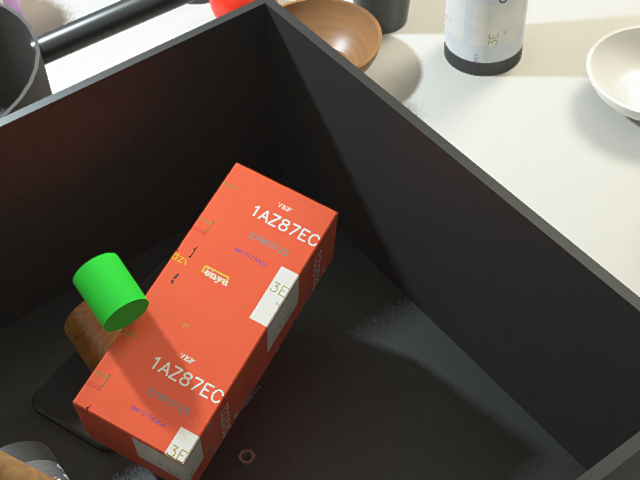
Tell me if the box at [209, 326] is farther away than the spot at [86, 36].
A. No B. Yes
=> A
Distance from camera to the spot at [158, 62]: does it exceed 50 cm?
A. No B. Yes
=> B
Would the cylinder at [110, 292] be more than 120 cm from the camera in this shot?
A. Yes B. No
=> B
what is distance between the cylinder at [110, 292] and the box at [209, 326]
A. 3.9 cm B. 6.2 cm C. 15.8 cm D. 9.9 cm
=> B
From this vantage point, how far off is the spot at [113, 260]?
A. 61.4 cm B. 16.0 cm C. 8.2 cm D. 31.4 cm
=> A
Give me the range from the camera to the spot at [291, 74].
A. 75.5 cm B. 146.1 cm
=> A
